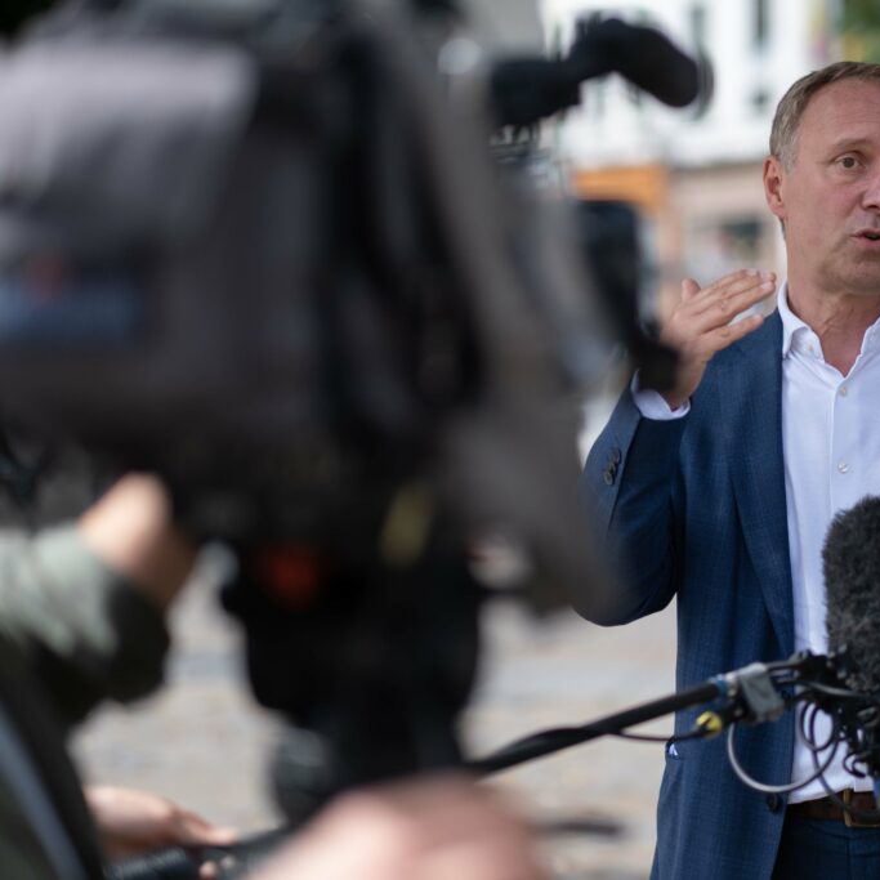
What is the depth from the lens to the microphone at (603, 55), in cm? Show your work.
Opposite edges: (486, 94), (700, 64)
Physical size across the view ≈ 14.2 cm
Size in pixels = √((700 − 486)² + (94 − 64)²) = 216 px
Focal length ≈ 3080 px
Depth = focal length × physical size ÷ size in pixels = 3080 × 14.2 ÷ 216 = 202.5 cm
